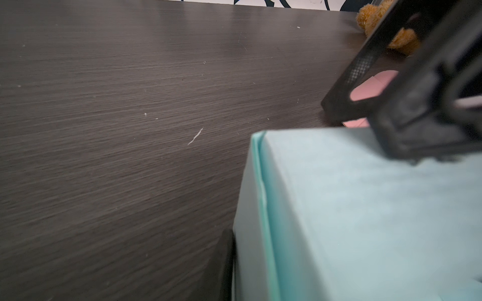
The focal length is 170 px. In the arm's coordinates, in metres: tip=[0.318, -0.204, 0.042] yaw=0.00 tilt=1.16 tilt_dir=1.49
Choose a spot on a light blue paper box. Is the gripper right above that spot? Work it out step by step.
Light blue paper box: at (354, 225)
Where the gripper would land: (238, 251)
Offset right in the image ≈ 0.022 m
Offset up in the image ≈ -0.007 m (as if seen from straight overhead; perspective puts the point's pixel above the landing spot)
Image right, in the arm's axes = (cos(yaw), sin(yaw)) = (cos(0.00), sin(0.00)) = (1.000, 0.000)
Image up, in the arm's axes = (-sin(yaw), cos(yaw)) = (0.000, 1.000)
Move = offset right × image right + offset up × image up = 0.022 × (1.000, 0.000) + (-0.007) × (0.000, 1.000) = (0.022, -0.007) m
Target = tip + move = (0.318, -0.204) + (0.022, -0.007) = (0.340, -0.211) m
Length of the move = √(0.022² + (-0.007)²) = 0.023 m
Lined up (within 0.02 m)? 0.023 ≥ 0.02, so no
